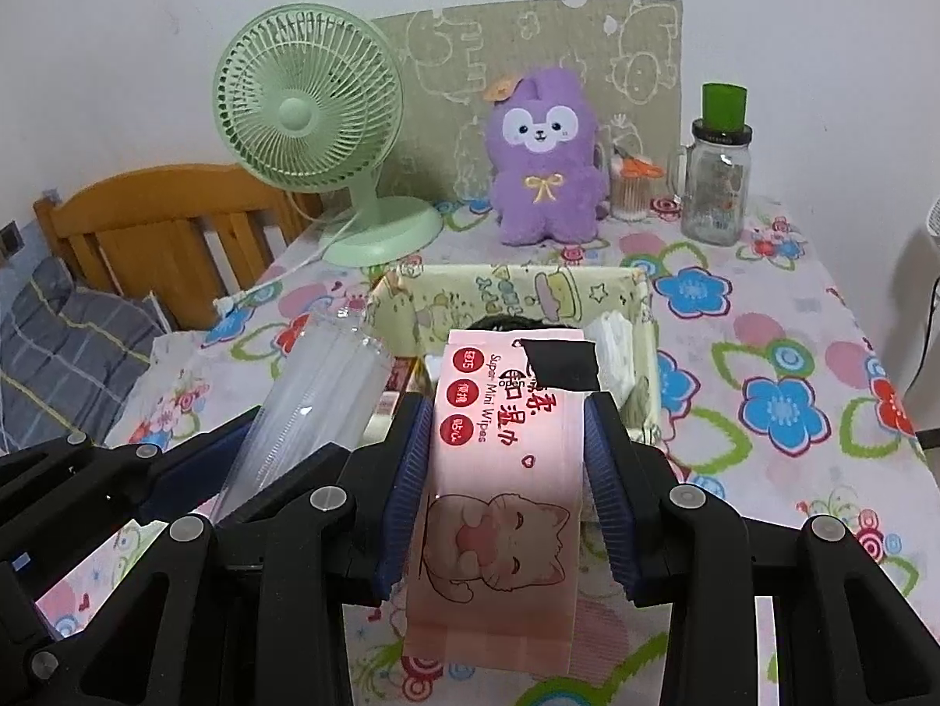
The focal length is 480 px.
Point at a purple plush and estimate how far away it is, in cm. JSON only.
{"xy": [545, 164], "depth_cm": 54.0}
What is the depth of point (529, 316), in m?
0.37
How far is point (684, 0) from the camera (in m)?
0.51
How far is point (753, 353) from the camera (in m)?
0.38
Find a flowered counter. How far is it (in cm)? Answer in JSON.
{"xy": [768, 360], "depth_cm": 37.4}
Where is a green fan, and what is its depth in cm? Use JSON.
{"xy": [312, 133], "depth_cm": 44.0}
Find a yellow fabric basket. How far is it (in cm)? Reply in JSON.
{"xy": [510, 289], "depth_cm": 35.9}
